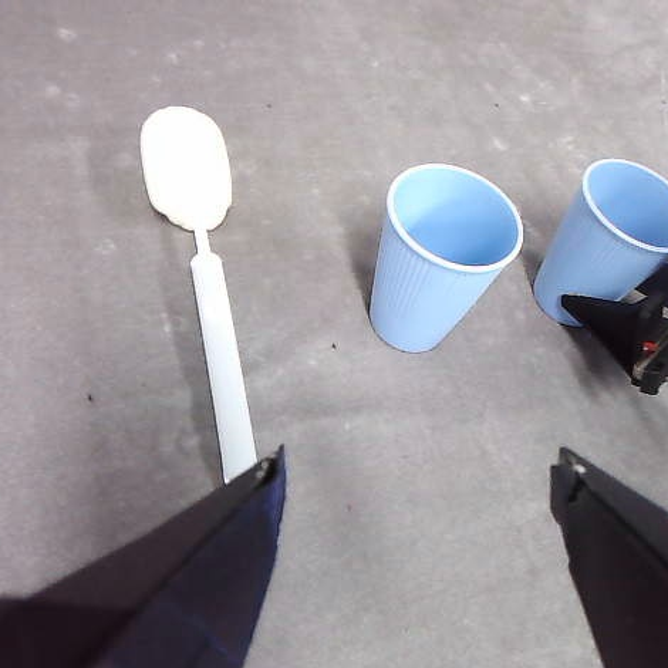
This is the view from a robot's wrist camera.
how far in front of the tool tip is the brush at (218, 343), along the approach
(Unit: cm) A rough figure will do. 26 cm from the fingertips.
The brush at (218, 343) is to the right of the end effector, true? No
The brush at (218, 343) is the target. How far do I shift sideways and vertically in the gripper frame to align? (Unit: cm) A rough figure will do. Go 12 cm to the left and 6 cm down.
